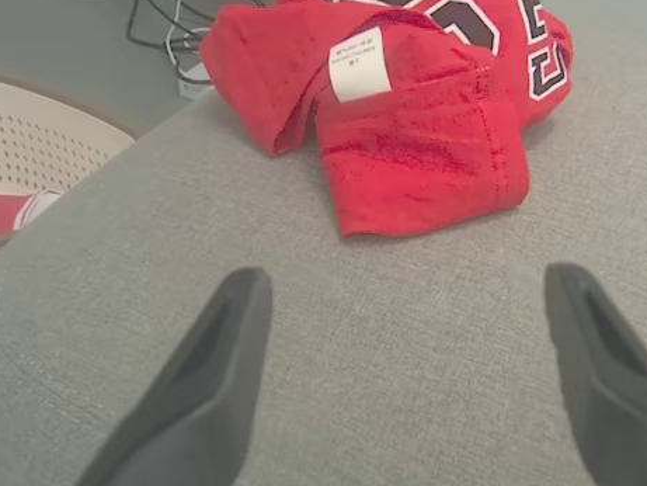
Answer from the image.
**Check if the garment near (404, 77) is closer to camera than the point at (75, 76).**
Yep

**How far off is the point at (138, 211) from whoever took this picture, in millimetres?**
334 mm

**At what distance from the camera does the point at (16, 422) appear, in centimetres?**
26.7 cm

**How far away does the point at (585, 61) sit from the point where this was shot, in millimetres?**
464 mm

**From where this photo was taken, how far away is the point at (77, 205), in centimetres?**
34.6 cm

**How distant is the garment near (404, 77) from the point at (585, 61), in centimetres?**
22.9 cm

